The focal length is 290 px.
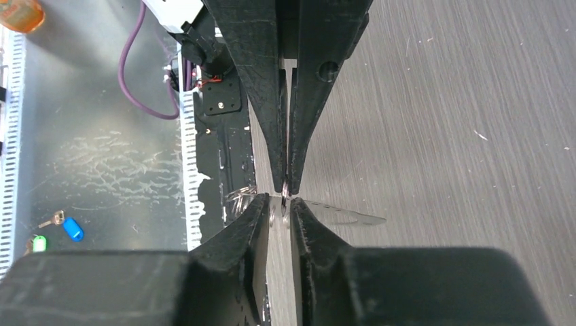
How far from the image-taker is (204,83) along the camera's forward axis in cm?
54.1

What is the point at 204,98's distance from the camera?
0.536 meters

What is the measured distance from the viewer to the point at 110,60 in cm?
58.6

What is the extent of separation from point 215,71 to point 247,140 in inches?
5.35

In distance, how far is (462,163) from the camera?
466 millimetres

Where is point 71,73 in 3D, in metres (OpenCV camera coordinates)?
(-0.434, -0.191, 0.592)

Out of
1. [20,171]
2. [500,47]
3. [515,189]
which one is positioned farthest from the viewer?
[20,171]

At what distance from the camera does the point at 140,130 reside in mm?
547

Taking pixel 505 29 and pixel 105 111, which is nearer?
pixel 505 29

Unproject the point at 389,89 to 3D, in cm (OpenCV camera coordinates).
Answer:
(18.1, -13.3, 50.3)

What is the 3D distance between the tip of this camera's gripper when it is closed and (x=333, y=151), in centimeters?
35.9

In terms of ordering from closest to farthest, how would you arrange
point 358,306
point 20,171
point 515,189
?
1. point 358,306
2. point 515,189
3. point 20,171

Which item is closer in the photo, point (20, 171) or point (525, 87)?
point (525, 87)

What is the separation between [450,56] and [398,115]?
0.138 meters

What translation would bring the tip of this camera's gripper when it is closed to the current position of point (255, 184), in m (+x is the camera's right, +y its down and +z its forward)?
(-0.047, 0.012, 0.354)

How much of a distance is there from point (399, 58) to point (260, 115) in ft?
1.520

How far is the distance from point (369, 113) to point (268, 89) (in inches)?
16.14

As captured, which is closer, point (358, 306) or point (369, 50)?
point (358, 306)

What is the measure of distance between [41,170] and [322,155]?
1.755ft

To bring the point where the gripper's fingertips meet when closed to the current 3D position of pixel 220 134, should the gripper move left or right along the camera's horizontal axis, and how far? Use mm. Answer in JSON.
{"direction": "left", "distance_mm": 111}

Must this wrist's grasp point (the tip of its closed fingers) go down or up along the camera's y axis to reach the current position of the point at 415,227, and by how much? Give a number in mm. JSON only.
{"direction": "down", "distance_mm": 78}

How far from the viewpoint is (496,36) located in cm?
49.7

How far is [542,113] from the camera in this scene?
18.31 inches

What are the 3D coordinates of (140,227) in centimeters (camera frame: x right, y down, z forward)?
(-25.3, 10.7, 51.2)

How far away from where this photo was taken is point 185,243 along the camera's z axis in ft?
1.631

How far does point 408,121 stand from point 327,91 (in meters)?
0.412

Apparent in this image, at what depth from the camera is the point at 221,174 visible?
51.2cm
